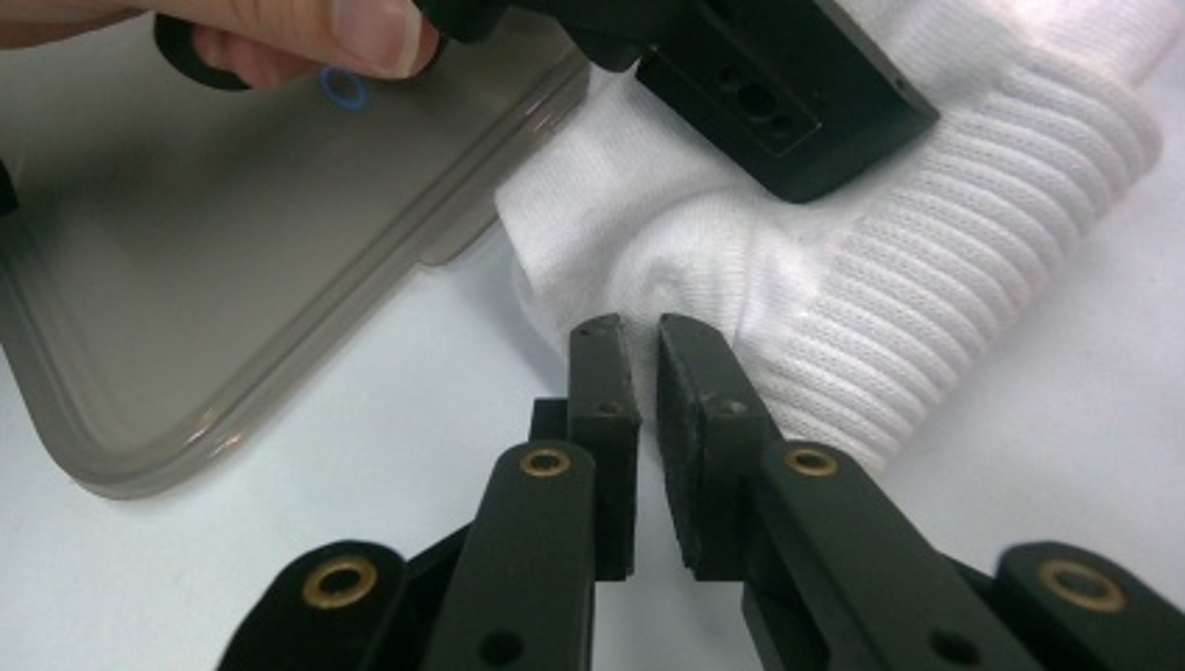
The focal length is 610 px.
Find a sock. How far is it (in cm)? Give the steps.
Location: (864, 322)
Edge pixels: (510, 236), (1085, 236)
Span in the image = 1085 − 510 = 575 px
True span ≈ 8.2 cm
Depth = focal length × true span ÷ span in the image = 610 × 8.2 ÷ 575 = 8.7 cm
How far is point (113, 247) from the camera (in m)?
0.170
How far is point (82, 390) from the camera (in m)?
0.153
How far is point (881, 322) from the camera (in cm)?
8.1
